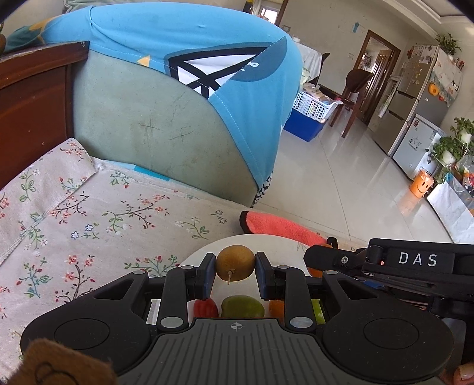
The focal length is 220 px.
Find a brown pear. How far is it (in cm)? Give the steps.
Pixel: (235, 267)
Edges: (230, 245), (240, 280)
Span in the image = √((240 − 230)² + (280 − 245)²) = 36 px
Physical span ≈ 2.5 cm
Distance from the camera = focal length × physical span ÷ span in the image = 220 × 2.5 ÷ 36 = 15.3 cm
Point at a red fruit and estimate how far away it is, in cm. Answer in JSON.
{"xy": [206, 308], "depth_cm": 16.0}
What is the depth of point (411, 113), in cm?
202.4
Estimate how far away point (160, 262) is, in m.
0.205
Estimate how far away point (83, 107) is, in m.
0.257
